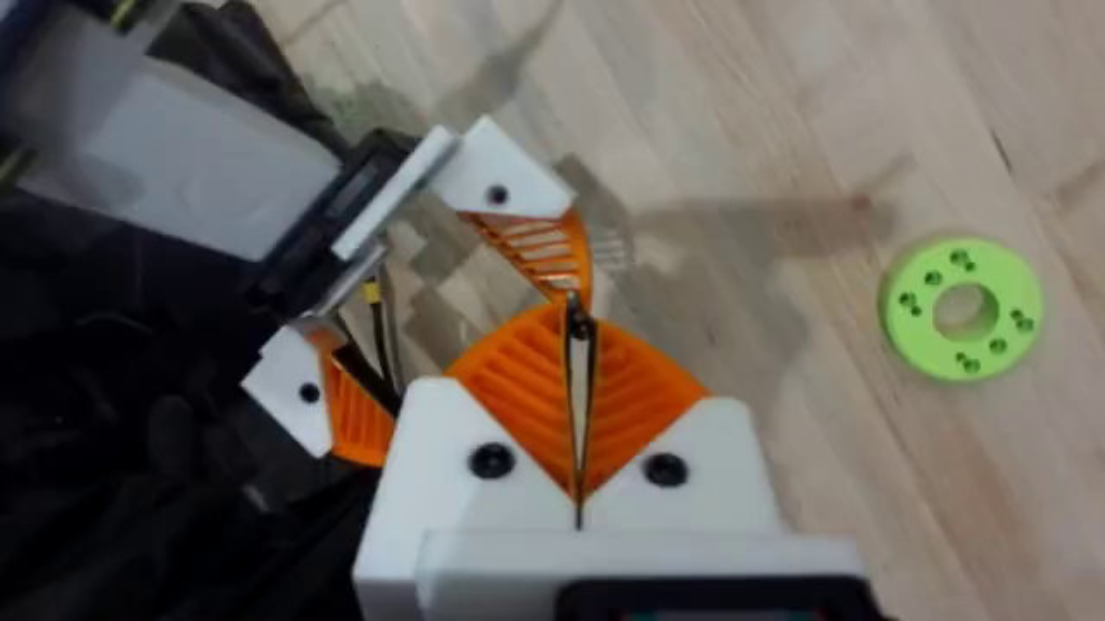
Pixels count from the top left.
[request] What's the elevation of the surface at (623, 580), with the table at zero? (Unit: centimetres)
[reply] The surface at (623, 580) is 36.4 cm above the table.
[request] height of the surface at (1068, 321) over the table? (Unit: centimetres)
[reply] The surface at (1068, 321) is 0.0 cm above the table.
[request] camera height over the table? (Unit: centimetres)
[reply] The camera is 44.0 cm above the table.
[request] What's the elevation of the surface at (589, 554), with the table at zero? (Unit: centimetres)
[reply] Measured up from the table, the surface at (589, 554) is at 36.1 cm.
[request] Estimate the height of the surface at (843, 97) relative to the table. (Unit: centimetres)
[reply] Relative to the table, the height of the surface at (843, 97) is 0.0 cm.
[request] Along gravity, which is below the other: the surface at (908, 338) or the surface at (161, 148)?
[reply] The one that's lower is the surface at (908, 338).
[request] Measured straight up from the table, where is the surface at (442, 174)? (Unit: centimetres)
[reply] Relative to the table, the height of the surface at (442, 174) is 18.1 cm.
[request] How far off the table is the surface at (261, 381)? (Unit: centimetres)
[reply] Measured up from the table, the surface at (261, 381) is at 18.6 cm.
